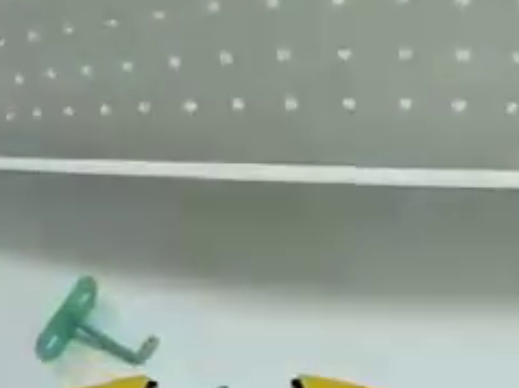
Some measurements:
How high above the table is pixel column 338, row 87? 58 mm.
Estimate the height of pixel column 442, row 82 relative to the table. 61 mm.
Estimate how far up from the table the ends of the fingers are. 46 mm.
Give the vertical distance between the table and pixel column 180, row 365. 0 mm.
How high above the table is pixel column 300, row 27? 88 mm.
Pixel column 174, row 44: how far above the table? 84 mm.
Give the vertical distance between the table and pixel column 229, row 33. 87 mm.
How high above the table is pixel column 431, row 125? 37 mm.
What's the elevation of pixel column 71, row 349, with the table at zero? 0 mm.
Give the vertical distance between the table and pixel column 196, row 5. 102 mm.
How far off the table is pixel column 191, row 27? 92 mm.
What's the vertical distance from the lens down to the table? 172 mm.
